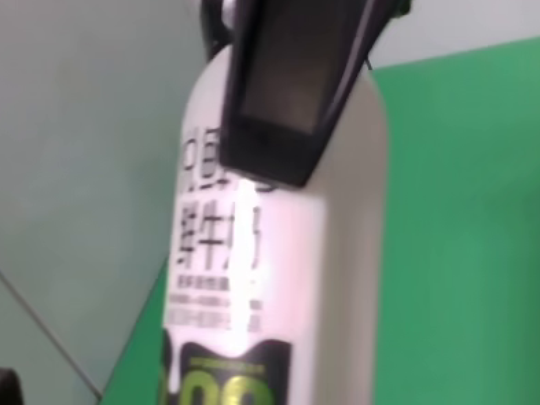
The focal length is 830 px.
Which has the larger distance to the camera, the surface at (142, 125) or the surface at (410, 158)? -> The surface at (142, 125) is deeper.
